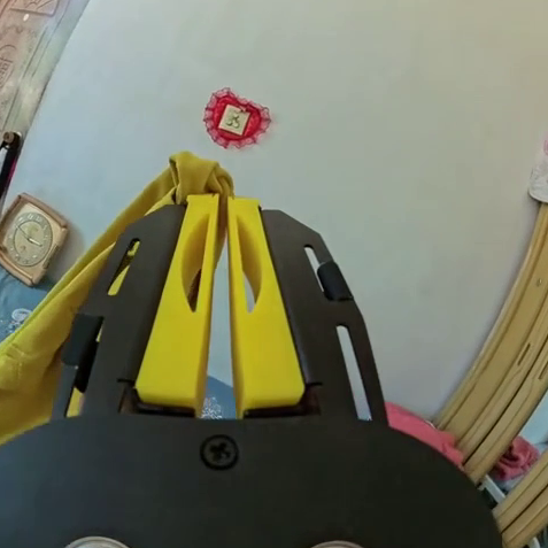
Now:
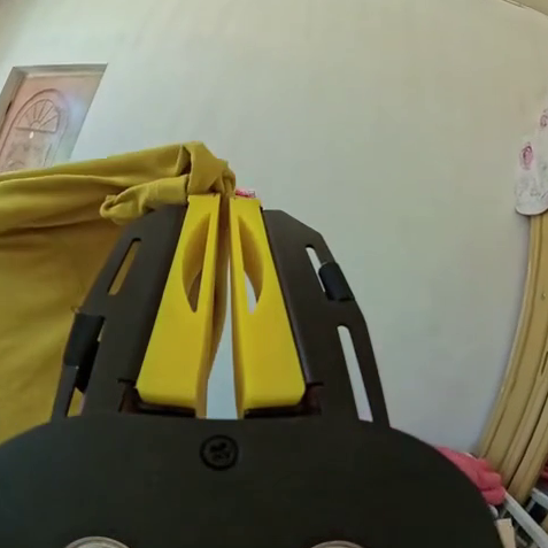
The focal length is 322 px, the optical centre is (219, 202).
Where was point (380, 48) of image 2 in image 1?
out of view
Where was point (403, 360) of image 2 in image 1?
[389, 314]
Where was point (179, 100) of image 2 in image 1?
out of view
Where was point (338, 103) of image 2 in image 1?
[375, 34]
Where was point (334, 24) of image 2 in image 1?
out of view
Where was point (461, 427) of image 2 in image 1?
[427, 393]
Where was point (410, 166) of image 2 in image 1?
[437, 118]
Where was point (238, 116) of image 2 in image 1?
[263, 23]
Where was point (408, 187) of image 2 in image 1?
[431, 140]
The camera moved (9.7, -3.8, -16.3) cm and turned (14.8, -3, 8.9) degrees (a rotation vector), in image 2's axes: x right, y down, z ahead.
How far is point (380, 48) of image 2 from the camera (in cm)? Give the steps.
Same point in image 1: out of view, so can't triangulate
Depth ≈ 186.8 cm
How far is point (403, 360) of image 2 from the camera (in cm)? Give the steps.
Same point in image 1: (389, 314)
Lens distortion: too large to triangulate
Depth ≈ 145.0 cm
